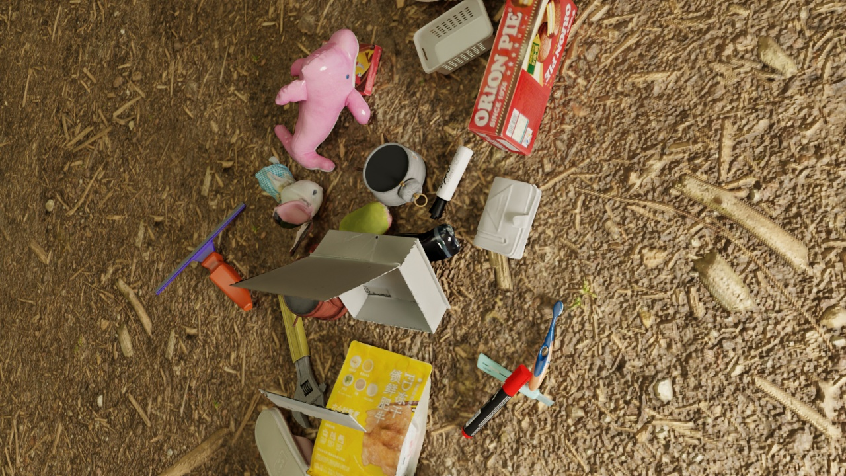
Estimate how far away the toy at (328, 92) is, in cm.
106.4
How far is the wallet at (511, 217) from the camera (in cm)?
91.4
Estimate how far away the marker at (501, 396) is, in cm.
88.4
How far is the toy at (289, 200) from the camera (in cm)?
111.8
